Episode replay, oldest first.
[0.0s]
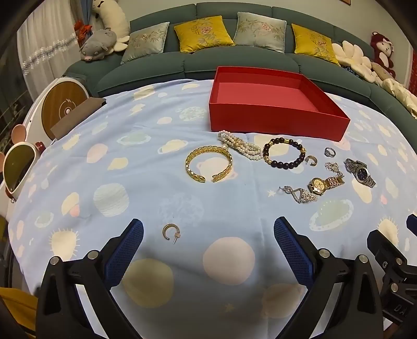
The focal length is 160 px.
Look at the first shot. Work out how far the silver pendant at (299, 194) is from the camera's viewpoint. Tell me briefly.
The depth of the silver pendant at (299, 194) is 0.17 meters.
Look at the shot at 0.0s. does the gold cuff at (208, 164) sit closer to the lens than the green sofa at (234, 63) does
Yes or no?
Yes.
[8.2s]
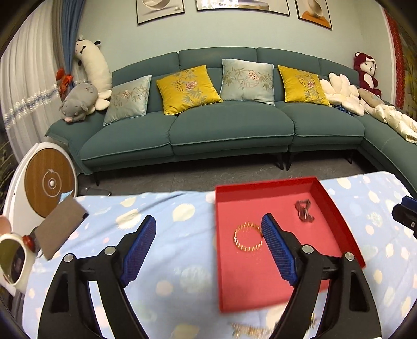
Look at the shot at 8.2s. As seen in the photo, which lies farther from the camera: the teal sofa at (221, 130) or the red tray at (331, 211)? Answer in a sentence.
In terms of distance to the camera, between the teal sofa at (221, 130) and the red tray at (331, 211) the larger belongs to the teal sofa.
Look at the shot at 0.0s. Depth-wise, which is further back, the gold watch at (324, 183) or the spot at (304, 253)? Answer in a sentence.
Of the gold watch at (324, 183) and the spot at (304, 253), the one with the larger depth is the gold watch at (324, 183).
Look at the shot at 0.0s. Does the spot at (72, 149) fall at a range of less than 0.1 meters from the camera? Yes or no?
No.
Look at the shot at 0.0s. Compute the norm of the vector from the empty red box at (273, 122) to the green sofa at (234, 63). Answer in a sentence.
The distance separating the empty red box at (273, 122) and the green sofa at (234, 63) is roughly 0.78 meters.
